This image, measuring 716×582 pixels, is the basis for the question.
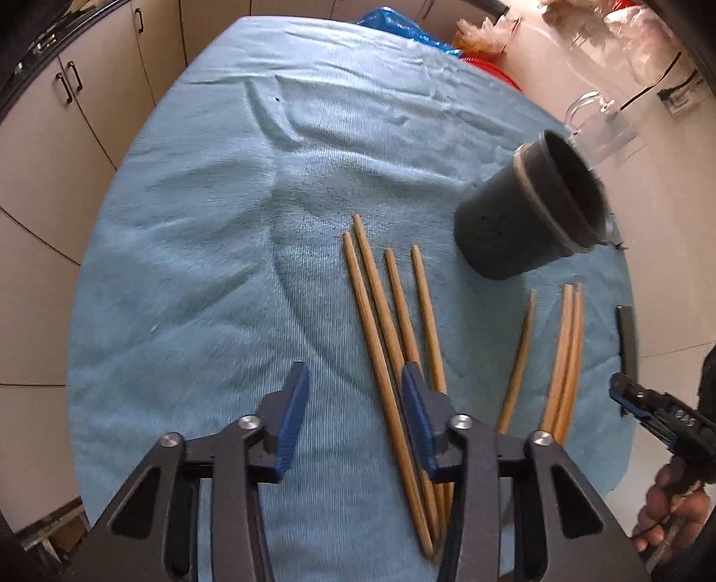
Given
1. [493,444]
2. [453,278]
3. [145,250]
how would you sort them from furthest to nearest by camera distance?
[453,278] > [145,250] > [493,444]

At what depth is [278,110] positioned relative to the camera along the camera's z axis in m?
0.186

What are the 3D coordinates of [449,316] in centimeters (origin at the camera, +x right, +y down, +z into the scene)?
(6.4, 1.2, 18.1)

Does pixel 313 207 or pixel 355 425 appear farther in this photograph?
pixel 313 207

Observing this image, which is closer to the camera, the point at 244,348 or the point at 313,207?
the point at 244,348

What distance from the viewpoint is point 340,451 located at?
0.142 meters

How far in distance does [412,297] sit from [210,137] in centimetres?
19.5

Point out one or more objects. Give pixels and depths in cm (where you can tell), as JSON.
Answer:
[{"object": "blue cloth-covered table", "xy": [188, 251], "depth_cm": 14.4}, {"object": "single stick", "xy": [519, 354], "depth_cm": 18.8}, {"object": "glass mug", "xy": [604, 121]}, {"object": "dark grey cup", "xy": [528, 215], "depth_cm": 13.0}]

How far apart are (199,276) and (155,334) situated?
1.75 inches

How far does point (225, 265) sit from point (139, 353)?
0.252ft

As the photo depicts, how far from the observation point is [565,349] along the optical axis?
0.675 ft

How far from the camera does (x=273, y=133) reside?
179 millimetres

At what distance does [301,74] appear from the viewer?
206mm

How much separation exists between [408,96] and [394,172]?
0.129m

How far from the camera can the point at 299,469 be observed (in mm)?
133

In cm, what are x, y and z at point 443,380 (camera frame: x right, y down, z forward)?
(5.4, 5.0, 15.8)

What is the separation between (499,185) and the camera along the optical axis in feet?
0.483

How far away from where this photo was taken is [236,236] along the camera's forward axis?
155 millimetres
